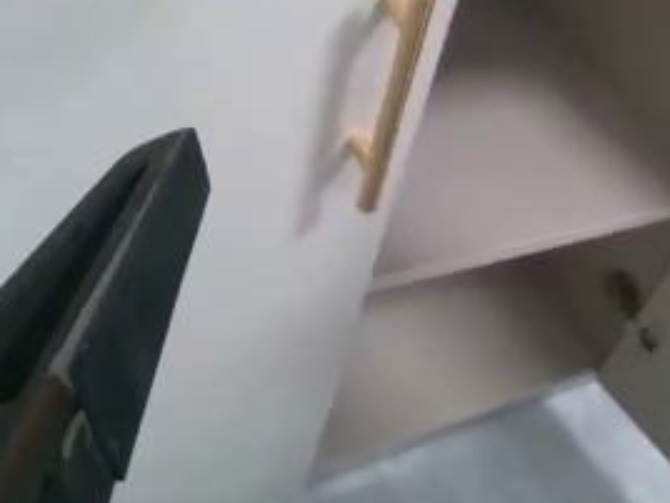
> Let me know the depth of the spot at [363, 163]. Measure in m.
0.455 m
> Which is nearest the camera out of the spot at [433, 141] and the spot at [568, 28]?
The spot at [433, 141]
> Guess how far the spot at [658, 51] is from the lens. Measure in m.
0.763 m
> If I'm looking through this camera, how far away is the spot at [501, 228] in m?
0.675 m
> For this image, determine the depth of the spot at [181, 491]. Measure in m.
0.715 m
> please estimate depth for the spot at [433, 454]
Measure in m.
0.971 m
> How far is the spot at [363, 163] away from the spot at [433, 454] in m?
0.597 m
